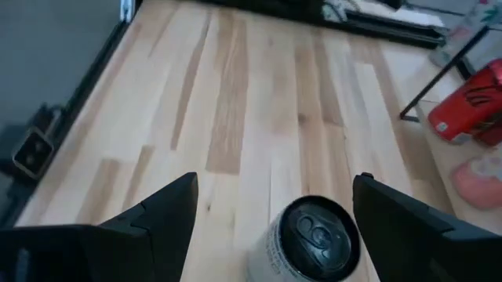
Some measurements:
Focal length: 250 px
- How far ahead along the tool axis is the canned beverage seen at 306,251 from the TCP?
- 2.7 centimetres
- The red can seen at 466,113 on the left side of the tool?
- nope
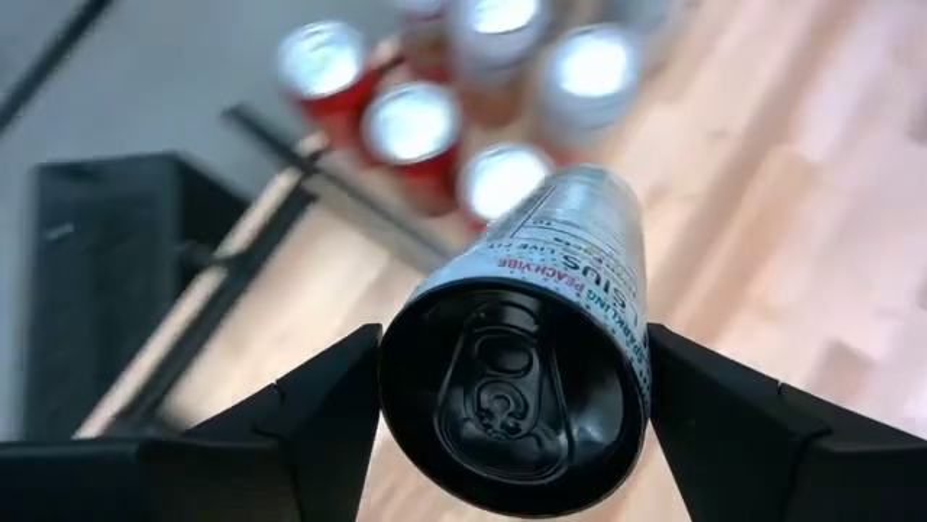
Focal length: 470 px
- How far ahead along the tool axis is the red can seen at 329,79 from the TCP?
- 24.6 centimetres
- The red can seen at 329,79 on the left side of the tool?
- yep
